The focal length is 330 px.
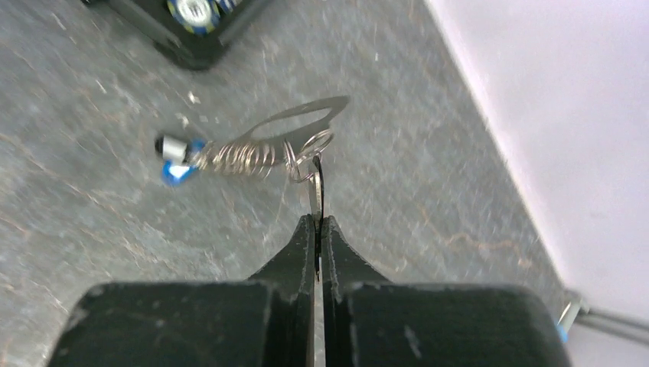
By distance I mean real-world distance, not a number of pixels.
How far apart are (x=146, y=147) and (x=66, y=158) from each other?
62 millimetres

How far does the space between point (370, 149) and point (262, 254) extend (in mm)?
181

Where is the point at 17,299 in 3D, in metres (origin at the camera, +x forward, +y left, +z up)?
(0.263, 0.245, -0.092)

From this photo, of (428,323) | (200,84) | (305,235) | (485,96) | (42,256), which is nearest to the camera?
(428,323)

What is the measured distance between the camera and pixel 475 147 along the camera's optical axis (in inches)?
19.38

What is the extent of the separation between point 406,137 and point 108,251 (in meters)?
0.356

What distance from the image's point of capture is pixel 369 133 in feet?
1.353

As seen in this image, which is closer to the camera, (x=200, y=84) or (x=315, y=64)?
(x=200, y=84)

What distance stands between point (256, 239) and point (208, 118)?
0.436 feet

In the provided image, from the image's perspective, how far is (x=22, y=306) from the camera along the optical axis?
26.4cm

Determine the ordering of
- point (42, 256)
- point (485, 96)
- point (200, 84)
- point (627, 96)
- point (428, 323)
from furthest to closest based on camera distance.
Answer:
point (485, 96) > point (627, 96) > point (200, 84) > point (42, 256) > point (428, 323)

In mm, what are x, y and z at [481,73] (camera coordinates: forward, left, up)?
(485, -234, 163)

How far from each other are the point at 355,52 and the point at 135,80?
0.813 feet

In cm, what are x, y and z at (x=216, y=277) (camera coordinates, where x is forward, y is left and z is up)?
(32.9, 10.6, -9.3)

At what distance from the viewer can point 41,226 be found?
27.1cm

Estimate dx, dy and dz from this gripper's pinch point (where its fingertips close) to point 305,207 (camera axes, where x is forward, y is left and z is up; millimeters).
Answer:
(222, 18, -9)

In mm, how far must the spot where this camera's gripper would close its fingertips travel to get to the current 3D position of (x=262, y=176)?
214

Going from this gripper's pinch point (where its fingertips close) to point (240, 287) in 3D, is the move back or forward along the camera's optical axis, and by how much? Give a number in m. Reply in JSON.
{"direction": "back", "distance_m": 0.116}

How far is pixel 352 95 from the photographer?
40.5 centimetres

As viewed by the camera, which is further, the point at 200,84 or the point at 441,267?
the point at 441,267

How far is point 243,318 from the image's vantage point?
0.032m

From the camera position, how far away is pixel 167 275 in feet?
1.018

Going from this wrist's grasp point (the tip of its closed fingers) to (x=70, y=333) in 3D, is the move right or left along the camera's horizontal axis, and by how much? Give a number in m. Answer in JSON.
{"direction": "left", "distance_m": 0.022}

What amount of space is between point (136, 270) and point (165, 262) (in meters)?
0.025

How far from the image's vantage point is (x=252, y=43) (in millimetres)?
354

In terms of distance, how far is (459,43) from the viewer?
0.478 meters

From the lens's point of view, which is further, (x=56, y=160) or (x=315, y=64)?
(x=315, y=64)
